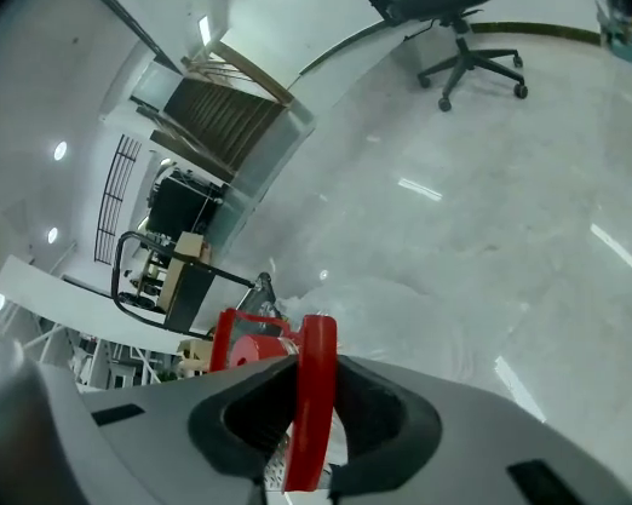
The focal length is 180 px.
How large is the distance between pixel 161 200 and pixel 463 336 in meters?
2.914

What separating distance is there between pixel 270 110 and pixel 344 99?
200.2 cm

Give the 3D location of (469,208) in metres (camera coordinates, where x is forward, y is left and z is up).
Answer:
(0.504, -0.509, 0.155)

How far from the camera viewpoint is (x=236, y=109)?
8.274 feet

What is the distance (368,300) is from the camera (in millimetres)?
656

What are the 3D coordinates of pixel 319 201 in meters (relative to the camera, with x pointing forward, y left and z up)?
(1.082, -0.017, 0.303)

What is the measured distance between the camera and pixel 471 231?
0.480 meters

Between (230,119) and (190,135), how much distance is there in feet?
4.084

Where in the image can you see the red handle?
(312, 383)

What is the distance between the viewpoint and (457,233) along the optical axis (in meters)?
0.514

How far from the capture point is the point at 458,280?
46.8cm

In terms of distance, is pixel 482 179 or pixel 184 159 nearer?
pixel 482 179

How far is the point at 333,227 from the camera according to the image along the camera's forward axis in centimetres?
93.5

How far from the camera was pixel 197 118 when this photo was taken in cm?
297.0

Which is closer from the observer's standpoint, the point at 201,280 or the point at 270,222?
the point at 201,280

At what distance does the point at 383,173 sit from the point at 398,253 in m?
0.428

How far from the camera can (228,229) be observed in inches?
55.28

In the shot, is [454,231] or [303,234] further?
[303,234]
